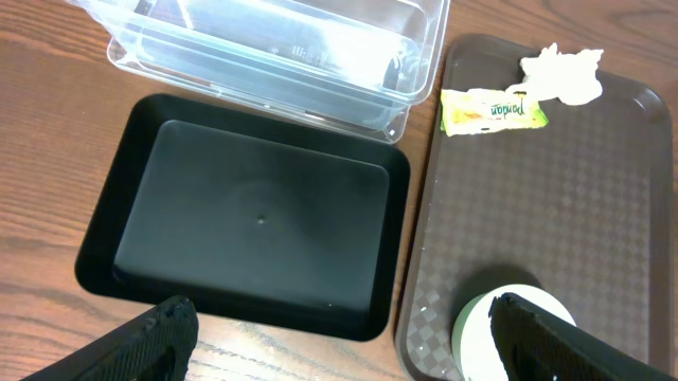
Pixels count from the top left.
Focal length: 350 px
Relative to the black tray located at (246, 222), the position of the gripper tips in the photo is lower.
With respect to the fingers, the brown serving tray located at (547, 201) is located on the right.
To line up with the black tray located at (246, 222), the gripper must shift left.
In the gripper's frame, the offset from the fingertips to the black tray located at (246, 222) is 9.5 cm left, 10.7 cm down and 22.3 cm forward.
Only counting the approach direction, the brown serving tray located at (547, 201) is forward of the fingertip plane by 27.9 cm.
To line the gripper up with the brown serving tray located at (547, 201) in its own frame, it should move 23.7 cm right and 11.2 cm down.
